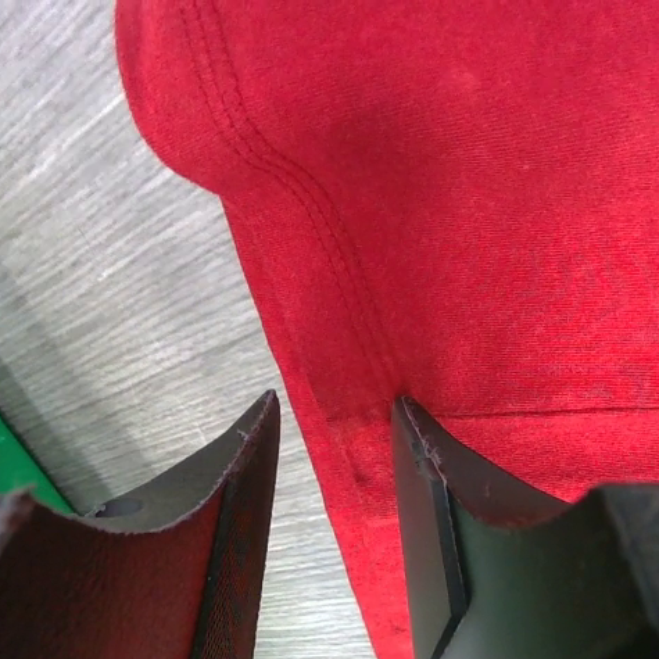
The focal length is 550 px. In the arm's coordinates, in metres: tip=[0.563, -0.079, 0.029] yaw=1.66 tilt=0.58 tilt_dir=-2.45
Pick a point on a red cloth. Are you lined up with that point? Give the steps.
Red cloth: at (512, 214)
Spot straight below the gripper: (349, 390)
Offset right in the image ≈ 0.040 m
Offset up in the image ≈ 0.053 m
Image right, in the arm's axes = (cos(yaw), sin(yaw)) = (cos(1.66), sin(1.66)) = (-0.089, 0.996)
Image up, in the arm's axes = (-sin(yaw), cos(yaw)) = (-0.996, -0.089)
Move = offset right · image right + offset up · image up = 0.040 · (-0.089, 0.996) + 0.053 · (-0.996, -0.089) = (-0.056, 0.035) m
Target = tip + move = (0.563, -0.079) + (-0.056, 0.035) = (0.507, -0.044) m
Length of the move = √((-0.056)² + 0.035²) = 0.066 m
Lined up (within 0.02 m)? 0.066 ≥ 0.02, so no
